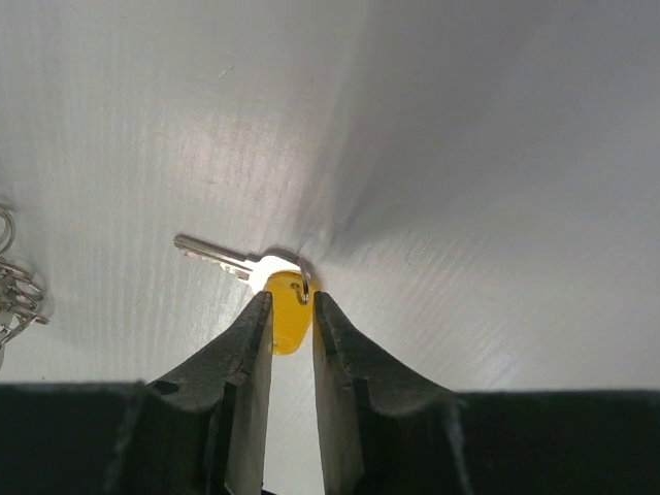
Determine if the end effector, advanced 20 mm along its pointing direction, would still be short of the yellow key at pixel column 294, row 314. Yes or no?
no

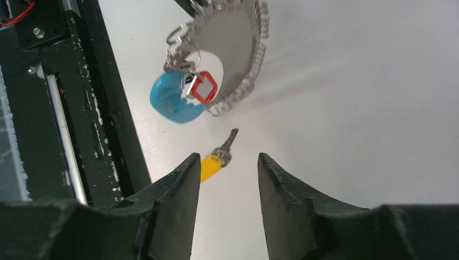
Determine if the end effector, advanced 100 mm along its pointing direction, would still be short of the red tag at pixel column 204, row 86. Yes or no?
no

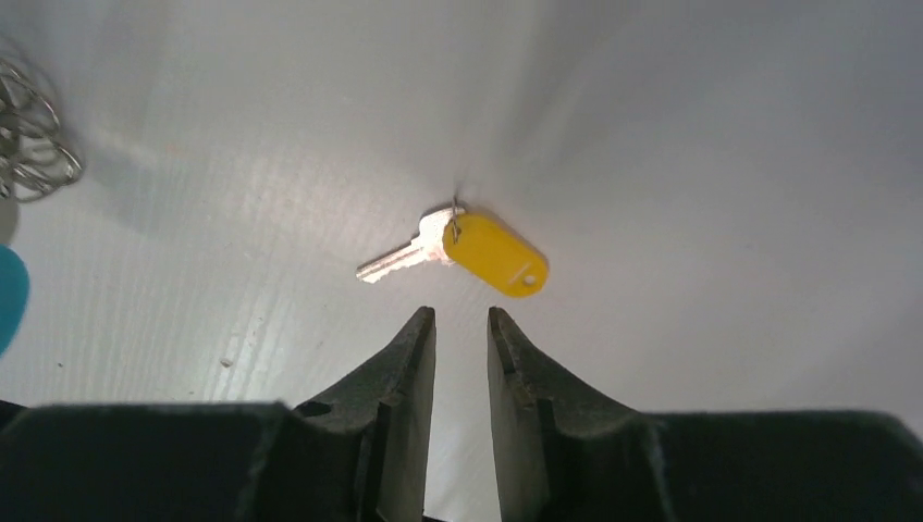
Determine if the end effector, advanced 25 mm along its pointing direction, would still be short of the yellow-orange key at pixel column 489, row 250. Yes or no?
yes

